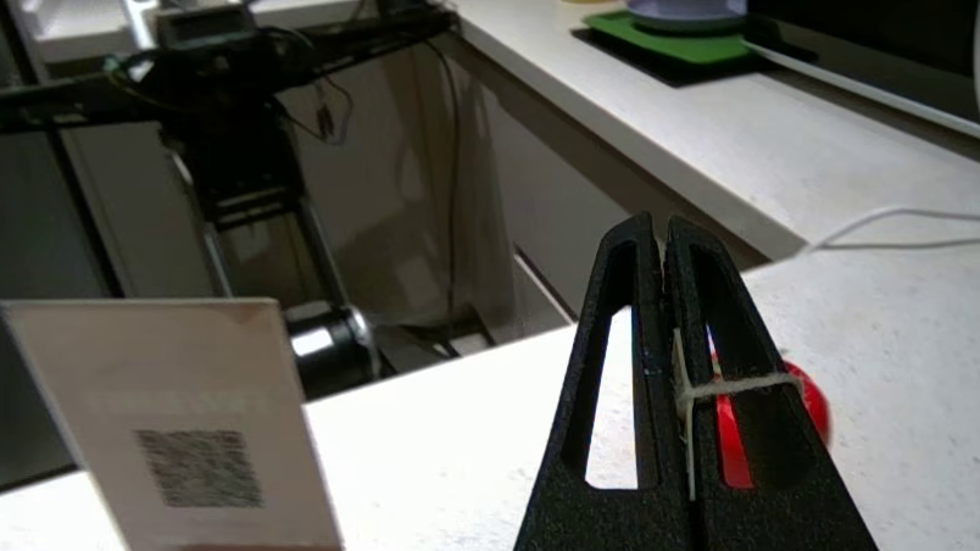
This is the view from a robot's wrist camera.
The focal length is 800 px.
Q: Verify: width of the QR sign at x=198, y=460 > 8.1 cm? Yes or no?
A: No.
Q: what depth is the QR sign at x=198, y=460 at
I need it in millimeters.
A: 321 mm.
